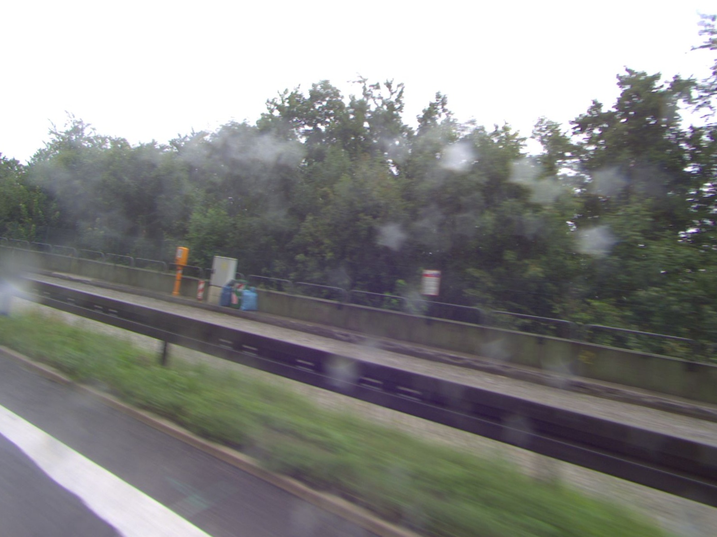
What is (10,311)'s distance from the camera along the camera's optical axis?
7081 mm

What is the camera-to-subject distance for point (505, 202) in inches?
586

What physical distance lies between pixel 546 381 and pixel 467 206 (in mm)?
7490

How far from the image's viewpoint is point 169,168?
25920 mm

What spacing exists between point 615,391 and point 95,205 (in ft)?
107

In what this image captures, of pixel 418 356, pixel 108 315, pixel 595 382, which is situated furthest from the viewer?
pixel 418 356

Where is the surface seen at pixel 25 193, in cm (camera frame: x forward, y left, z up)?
(2773, 2034, 436)

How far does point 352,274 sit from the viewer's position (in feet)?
61.4

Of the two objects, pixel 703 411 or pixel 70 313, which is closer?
pixel 70 313

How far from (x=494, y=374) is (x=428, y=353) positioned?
5.46 ft

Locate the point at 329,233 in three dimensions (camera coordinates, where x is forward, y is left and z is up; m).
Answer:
(19.78, 1.26, 1.48)

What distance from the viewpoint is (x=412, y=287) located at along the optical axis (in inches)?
633

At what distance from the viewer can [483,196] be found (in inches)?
602

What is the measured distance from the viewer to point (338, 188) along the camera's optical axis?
1899cm

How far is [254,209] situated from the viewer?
22.6 metres

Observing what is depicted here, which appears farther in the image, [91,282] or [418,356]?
[91,282]

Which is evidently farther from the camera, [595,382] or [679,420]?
[595,382]

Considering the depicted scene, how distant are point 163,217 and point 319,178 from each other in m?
13.3

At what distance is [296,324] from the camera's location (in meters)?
12.7

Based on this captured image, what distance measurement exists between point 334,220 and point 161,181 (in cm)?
1196

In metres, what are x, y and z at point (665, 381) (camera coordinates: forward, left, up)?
(8.51, -6.05, -2.15)

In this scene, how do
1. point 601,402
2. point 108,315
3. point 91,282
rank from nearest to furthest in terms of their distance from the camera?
point 108,315
point 601,402
point 91,282

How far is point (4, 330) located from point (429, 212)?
13019mm
